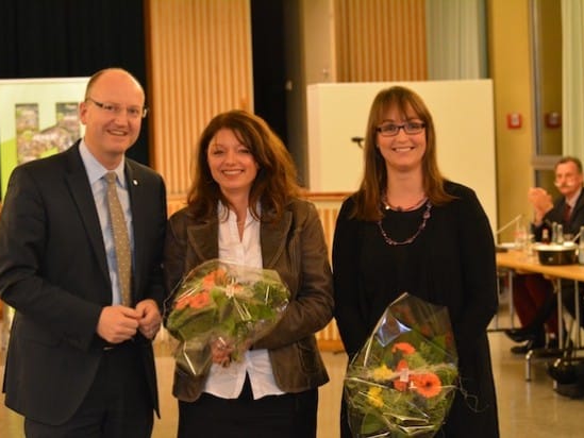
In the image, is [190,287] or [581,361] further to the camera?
[581,361]

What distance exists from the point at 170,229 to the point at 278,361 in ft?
1.76

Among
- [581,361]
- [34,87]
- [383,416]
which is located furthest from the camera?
[34,87]

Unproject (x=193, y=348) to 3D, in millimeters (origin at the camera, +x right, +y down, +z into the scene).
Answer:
(-274, 358, 3126)

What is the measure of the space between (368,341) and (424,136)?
2.26ft

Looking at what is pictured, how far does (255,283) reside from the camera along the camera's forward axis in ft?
10.2

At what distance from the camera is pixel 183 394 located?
10.8 feet

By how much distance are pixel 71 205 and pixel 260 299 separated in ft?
2.19

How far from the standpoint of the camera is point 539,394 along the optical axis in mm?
7086

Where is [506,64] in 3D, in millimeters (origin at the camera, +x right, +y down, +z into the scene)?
(2222, -1601, 11674)

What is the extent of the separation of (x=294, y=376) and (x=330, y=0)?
350 inches

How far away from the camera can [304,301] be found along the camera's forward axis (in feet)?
10.9

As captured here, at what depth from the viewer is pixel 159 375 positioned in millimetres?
8073

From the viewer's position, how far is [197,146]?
3.45 m

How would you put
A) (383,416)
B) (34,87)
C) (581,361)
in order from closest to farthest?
(383,416) < (581,361) < (34,87)

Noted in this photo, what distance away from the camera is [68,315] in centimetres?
323

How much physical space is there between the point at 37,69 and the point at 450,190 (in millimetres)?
9501

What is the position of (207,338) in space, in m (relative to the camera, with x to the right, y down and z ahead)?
(-0.23, 0.33, 3.11)

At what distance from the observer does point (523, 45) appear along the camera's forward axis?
11658 mm

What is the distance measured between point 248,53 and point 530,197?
164 inches

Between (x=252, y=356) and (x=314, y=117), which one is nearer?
(x=252, y=356)

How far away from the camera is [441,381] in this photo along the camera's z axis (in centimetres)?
304

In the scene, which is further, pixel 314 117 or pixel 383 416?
pixel 314 117
